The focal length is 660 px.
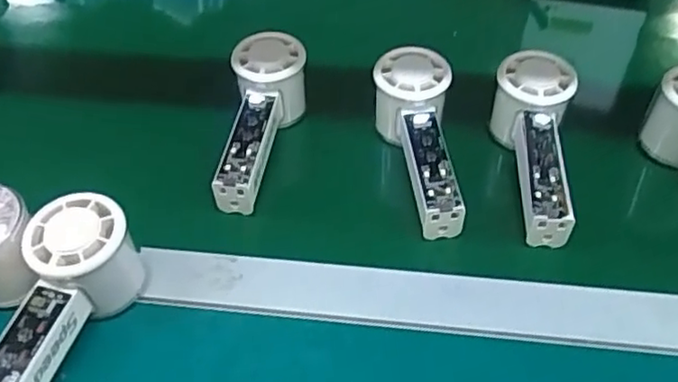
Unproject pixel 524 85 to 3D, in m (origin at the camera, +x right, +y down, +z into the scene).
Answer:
(0.136, -0.078, 0.480)

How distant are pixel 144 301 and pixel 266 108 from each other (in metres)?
0.167

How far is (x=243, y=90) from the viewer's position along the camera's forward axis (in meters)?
0.502

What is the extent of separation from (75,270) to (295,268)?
0.440 feet

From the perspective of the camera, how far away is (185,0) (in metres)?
0.801

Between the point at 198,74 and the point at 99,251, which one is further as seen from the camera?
the point at 198,74

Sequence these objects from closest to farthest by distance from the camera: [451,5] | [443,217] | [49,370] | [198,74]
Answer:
1. [49,370]
2. [443,217]
3. [198,74]
4. [451,5]

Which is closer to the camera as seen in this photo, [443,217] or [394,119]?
[443,217]

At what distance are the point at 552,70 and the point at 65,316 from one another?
368 mm

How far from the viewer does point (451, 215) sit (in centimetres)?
43.1

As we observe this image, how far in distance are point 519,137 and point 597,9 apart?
30.3cm

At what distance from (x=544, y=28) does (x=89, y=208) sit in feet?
1.789

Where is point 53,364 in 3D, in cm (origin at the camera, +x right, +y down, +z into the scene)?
(-15.6, 9.5, 35.9)

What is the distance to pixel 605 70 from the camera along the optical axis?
0.745 meters

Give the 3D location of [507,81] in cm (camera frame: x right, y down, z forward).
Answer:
(12.6, -8.2, 49.0)

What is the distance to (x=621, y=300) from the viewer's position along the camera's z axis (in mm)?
401

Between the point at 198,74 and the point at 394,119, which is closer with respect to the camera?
the point at 394,119

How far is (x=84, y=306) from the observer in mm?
377

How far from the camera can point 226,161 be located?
0.462 m

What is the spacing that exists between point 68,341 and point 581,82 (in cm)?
61.6

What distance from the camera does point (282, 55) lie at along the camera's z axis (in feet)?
1.681

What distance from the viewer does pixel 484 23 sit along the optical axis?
76.5cm

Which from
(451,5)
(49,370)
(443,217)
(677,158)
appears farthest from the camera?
(451,5)
